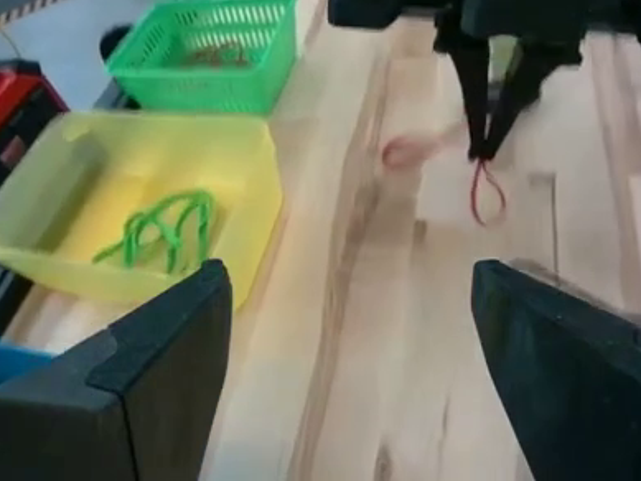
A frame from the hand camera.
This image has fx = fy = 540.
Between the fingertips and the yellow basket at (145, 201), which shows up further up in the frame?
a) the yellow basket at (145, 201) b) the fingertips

a)

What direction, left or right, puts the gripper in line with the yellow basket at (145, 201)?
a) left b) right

a)

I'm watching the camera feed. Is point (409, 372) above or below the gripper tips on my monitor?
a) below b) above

a)

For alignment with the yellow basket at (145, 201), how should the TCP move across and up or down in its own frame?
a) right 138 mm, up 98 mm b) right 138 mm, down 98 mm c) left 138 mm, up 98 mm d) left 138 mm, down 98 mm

d)

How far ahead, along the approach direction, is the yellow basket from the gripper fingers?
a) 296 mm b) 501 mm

a)

